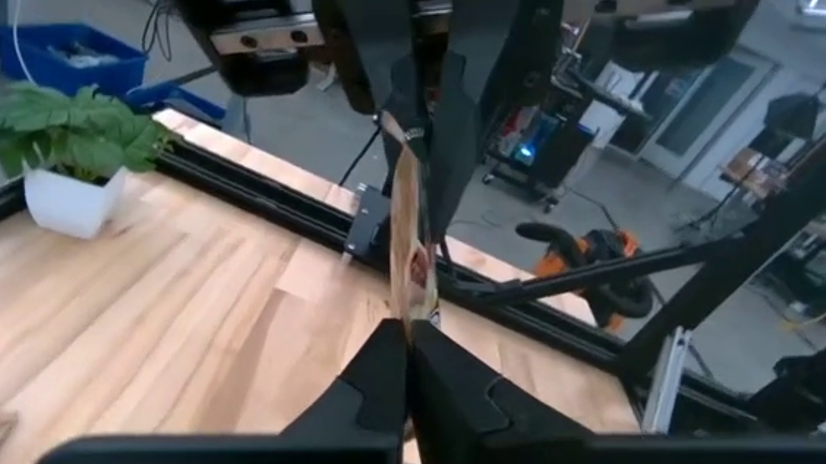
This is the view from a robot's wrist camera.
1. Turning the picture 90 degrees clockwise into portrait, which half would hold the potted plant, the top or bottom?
Top
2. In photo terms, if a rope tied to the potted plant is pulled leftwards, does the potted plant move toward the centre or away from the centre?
Away from the centre
